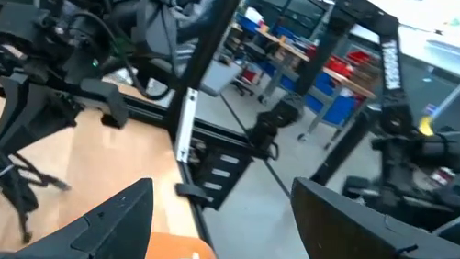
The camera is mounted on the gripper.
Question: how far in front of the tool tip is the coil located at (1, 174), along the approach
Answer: Approx. 0.121 metres

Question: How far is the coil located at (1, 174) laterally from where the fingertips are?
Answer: Left by 0.167 metres

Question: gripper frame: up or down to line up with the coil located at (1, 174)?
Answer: Down

